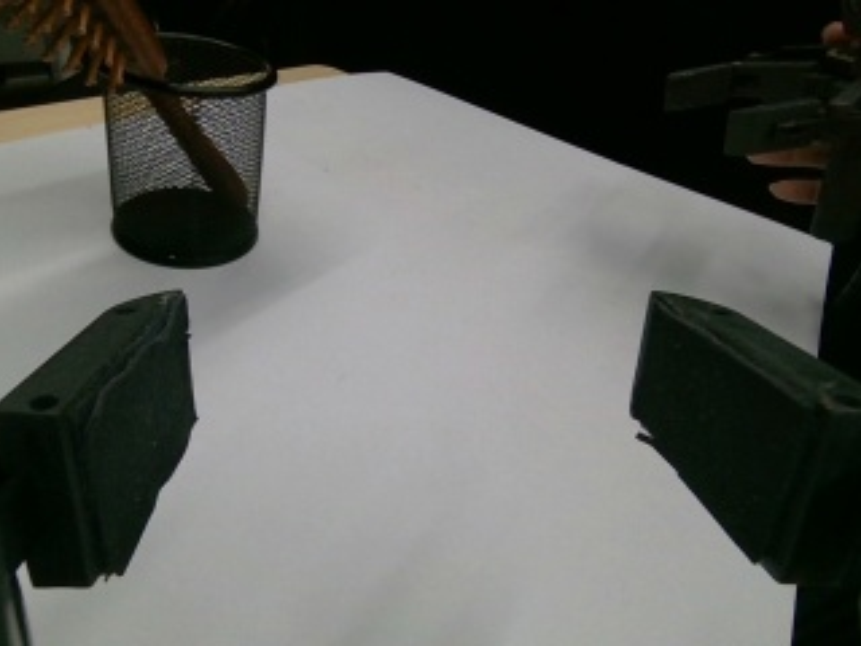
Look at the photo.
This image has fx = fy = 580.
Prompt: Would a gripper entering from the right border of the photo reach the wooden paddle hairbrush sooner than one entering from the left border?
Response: no

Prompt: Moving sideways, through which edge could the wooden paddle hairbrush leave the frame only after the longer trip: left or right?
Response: right

